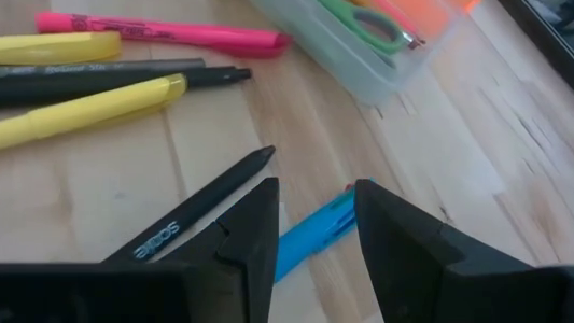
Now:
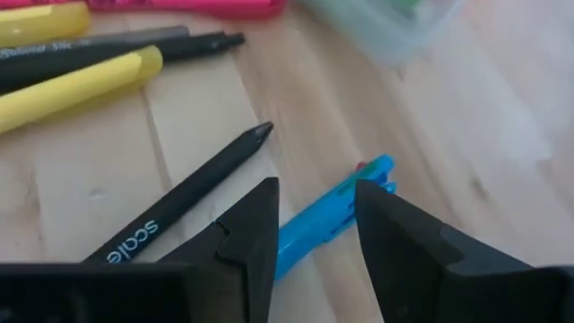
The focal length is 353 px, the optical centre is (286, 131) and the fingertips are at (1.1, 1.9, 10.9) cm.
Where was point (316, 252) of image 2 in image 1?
[309, 260]
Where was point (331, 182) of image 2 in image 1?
[322, 200]
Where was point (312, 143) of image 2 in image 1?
[307, 166]
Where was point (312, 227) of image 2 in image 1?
[307, 238]
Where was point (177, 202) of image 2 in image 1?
[194, 208]
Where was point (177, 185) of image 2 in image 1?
[194, 193]
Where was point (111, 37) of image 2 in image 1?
[140, 63]
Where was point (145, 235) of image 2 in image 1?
[169, 234]
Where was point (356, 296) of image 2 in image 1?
[343, 302]
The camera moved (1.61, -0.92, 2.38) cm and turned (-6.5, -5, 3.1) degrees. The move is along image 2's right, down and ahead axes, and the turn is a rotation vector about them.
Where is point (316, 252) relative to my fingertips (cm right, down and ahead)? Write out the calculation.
In image 1: (309, 260)
Lens distortion: small
With the camera's turn undone = (309, 260) rotated by (6.5, 5, -3.1) degrees = (345, 215)
Parallax in y = 215 - 252 = -37 px
Pixels from centre = 215 - 131 = 84 px
Depth = (focal length * move down - pixels from centre * move ahead) / parallax = (353 * (-0.92) - 84 * 2.38) / (-37) = (-324.76 - 199.92) / (-37) = -524.68 / (-37) = 14.2 cm
Right of the camera = (x - centre x) * depth / focal length = (316 - 286) * 14.2 / 353 = 1.2 cm
Down from the camera = (y - centre y) * depth / focal length = (252 - 131) * 14.2 / 353 = 4.9 cm
From the fingertips = (right, down, depth) - fingertips = (1.2, 4.9, 14.2) - (1.1, 1.9, 10.9) = (0.1, 3.0, 3.3) cm
Between the fingers? no
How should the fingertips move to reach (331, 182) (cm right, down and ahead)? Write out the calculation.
In image 1: (322, 200)
Lens distortion: small
With the camera's turn undone = (322, 200) rotated by (6.5, 5, -3.1) degrees = (355, 157)
Parallax in y = 157 - 182 = -25 px
Pixels from centre = 157 - 131 = 26 px
Depth = (focal length * move down - pixels from centre * move ahead) / parallax = (353 * (-0.92) - 26 * 2.38) / (-25) = (-324.76 - 61.88) / (-25) = -386.64 / (-25) = 15.5 cm
Right of the camera = (x - centre x) * depth / focal length = (331 - 286) * 15.5 / 353 = 2.0 cm
Down from the camera = (y - centre y) * depth / focal length = (182 - 131) * 15.5 / 353 = 2.2 cm
From the fingertips = (right, down, depth) - fingertips = (2.0, 2.2, 15.5) - (1.1, 1.9, 10.9) = (0.9, 0.3, 4.6) cm
Between the fingers? no
